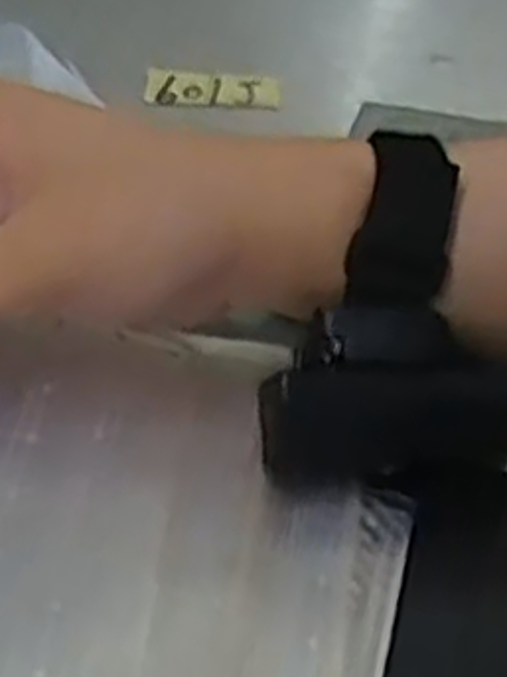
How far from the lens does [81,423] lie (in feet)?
1.24

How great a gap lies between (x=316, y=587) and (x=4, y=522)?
0.277 feet

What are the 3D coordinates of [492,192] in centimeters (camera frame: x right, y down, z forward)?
(6.6, -4.1, 36.4)

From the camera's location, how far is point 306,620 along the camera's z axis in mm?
349

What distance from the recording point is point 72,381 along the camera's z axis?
38.5cm

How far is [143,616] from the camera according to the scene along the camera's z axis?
34.7 cm

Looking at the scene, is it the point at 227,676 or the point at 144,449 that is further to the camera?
the point at 144,449

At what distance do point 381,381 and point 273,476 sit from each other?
1.61 inches

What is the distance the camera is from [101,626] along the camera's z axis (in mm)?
342

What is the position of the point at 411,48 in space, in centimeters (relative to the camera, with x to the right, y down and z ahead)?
(6.9, -12.6, 56.1)

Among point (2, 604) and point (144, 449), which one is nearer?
point (2, 604)

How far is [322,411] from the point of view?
0.36 meters

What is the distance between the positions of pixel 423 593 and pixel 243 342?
0.09 metres

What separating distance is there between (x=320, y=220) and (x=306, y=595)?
0.326 ft

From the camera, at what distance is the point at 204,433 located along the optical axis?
15.23 inches

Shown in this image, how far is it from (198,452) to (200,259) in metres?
0.06

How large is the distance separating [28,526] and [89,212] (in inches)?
3.39

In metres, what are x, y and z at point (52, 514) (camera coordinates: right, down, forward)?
(-0.055, 0.048, 0.357)

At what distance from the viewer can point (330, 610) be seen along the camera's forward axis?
0.35 meters

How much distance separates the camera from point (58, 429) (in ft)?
1.23
